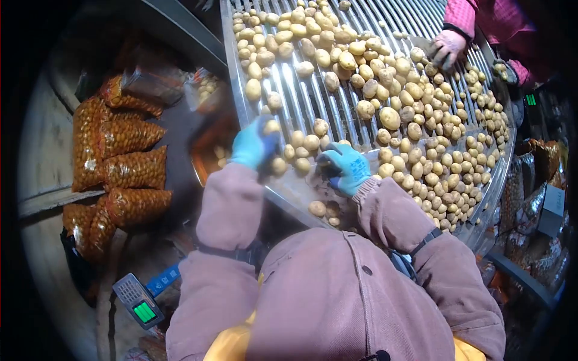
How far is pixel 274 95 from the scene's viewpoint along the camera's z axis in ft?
1.369

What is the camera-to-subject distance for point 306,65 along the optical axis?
39.3cm

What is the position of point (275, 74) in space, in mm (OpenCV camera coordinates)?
(-64, -302, 440)

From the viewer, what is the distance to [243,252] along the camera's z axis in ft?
1.057

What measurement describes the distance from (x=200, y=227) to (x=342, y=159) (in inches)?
11.83

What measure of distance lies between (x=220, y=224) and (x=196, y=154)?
53.9 centimetres

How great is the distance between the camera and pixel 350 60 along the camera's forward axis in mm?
348

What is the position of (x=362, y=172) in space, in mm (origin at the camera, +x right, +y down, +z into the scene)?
(129, -25, 359)

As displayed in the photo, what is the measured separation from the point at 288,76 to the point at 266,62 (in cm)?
7.2

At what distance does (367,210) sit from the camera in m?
0.334

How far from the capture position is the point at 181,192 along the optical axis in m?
1.421

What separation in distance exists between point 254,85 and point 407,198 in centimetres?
43.4

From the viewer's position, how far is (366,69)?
0.375m

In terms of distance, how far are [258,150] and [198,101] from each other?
1.794 feet

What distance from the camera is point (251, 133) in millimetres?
360

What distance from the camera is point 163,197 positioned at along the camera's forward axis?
126.2 cm

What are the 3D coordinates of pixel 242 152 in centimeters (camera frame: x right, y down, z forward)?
(-11.1, -6.3, 34.4)
